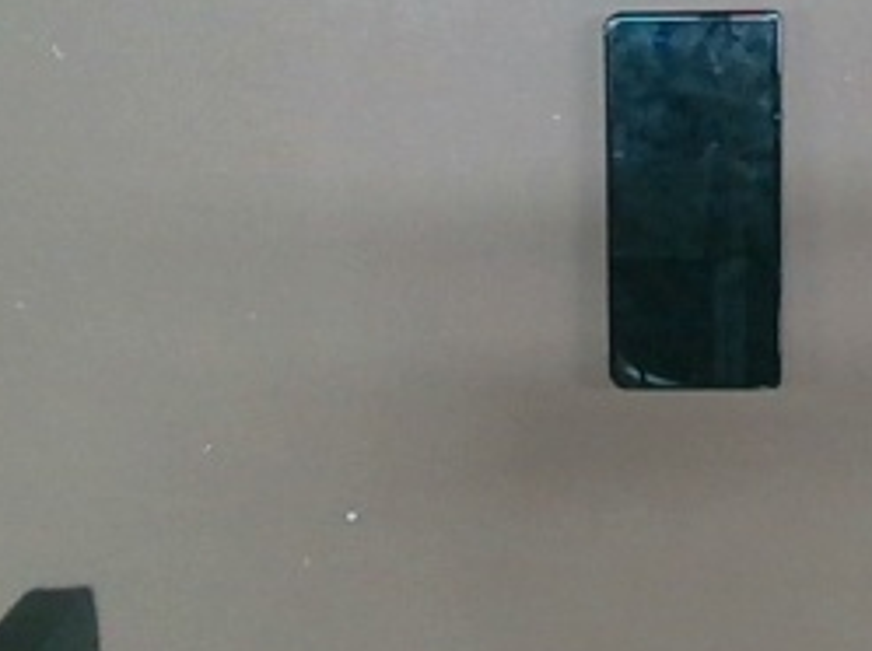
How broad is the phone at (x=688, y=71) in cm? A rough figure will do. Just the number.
7
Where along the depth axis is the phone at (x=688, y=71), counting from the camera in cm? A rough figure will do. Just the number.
56
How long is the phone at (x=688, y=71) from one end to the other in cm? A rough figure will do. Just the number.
16
